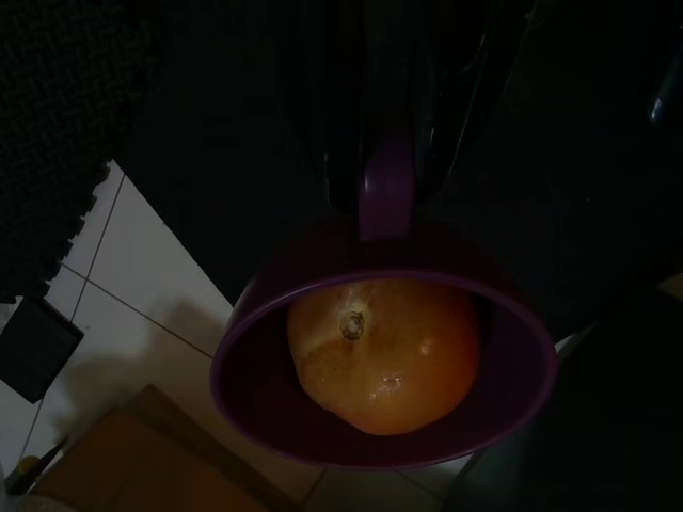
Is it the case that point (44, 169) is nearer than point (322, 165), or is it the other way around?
point (322, 165)

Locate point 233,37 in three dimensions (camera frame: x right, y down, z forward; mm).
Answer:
(-105, -207, 422)

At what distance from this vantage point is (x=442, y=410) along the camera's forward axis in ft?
0.493

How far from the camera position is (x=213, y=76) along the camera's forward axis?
0.442 metres

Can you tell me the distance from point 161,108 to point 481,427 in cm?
44.5

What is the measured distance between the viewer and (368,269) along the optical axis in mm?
85

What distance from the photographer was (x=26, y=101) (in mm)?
436

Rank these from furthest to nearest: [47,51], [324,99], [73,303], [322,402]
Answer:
1. [73,303]
2. [47,51]
3. [322,402]
4. [324,99]

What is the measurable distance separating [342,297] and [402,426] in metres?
0.050

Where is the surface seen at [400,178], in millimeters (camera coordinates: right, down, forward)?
(11, -13, 81)

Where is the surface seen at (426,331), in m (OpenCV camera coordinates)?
(0.027, 0.026, 0.139)

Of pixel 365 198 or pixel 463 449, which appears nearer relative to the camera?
pixel 365 198

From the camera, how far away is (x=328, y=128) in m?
0.072

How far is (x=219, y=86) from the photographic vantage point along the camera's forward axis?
44.6cm

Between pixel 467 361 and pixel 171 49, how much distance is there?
1.413 ft

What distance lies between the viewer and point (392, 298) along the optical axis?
0.435 feet

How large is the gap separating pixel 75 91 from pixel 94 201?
0.420 feet

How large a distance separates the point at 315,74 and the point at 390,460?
15.2 centimetres

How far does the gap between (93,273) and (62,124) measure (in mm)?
203

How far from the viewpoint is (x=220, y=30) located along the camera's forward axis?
0.421 metres

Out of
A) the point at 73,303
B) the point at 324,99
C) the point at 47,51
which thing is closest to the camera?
the point at 324,99

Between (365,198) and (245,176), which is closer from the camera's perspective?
(365,198)

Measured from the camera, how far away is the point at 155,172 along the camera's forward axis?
1.623 ft
